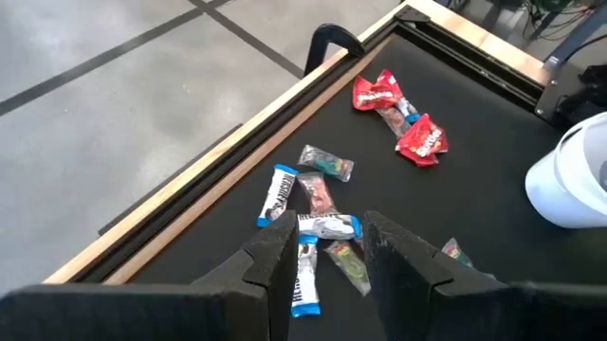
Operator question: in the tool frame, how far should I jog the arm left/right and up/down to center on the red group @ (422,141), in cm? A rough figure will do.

Right 17 centimeters, down 6 centimeters.

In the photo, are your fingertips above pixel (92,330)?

Yes.

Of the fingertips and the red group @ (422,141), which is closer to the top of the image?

The red group @ (422,141).

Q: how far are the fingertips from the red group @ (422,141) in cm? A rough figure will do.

41 centimeters.

